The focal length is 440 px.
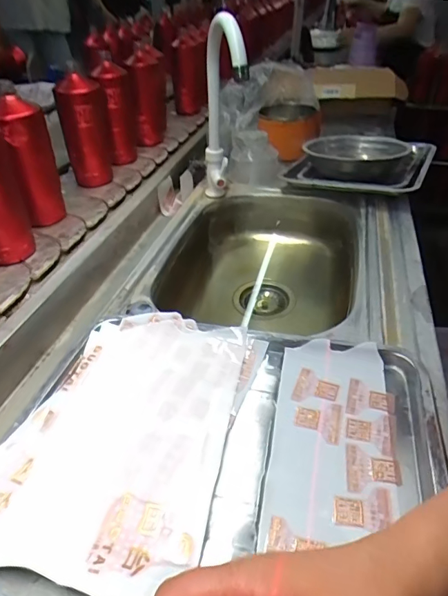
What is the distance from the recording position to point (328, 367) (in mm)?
469

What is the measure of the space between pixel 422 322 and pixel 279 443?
0.813 feet

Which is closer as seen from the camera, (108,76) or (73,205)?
(73,205)

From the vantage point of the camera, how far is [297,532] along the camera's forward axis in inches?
13.21

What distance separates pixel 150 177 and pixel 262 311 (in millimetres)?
373

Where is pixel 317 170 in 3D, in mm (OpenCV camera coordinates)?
(177, -243, 826)

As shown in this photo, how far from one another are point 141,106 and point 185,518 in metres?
0.878

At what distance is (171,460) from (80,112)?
640 mm

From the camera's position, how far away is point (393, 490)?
1.174ft

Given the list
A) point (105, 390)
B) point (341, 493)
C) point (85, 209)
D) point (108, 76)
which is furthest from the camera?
point (108, 76)

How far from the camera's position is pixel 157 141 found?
102.1 centimetres

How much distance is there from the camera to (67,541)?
0.329m

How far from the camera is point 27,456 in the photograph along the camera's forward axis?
0.393m

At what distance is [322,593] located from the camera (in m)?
0.189

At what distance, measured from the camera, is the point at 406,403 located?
1.388 feet

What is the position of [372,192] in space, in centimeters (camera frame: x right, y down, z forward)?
(25.2, -17.9, 74.0)

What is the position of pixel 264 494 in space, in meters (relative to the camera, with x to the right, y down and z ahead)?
(0.033, 0.164, 0.365)

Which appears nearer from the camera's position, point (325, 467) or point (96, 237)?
point (325, 467)

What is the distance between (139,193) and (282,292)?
0.333m

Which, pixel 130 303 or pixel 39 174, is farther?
pixel 39 174

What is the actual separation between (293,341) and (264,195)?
43.9 centimetres

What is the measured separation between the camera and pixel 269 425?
41.7cm

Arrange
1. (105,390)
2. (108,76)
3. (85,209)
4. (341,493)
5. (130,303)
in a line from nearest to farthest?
(341,493)
(105,390)
(130,303)
(85,209)
(108,76)
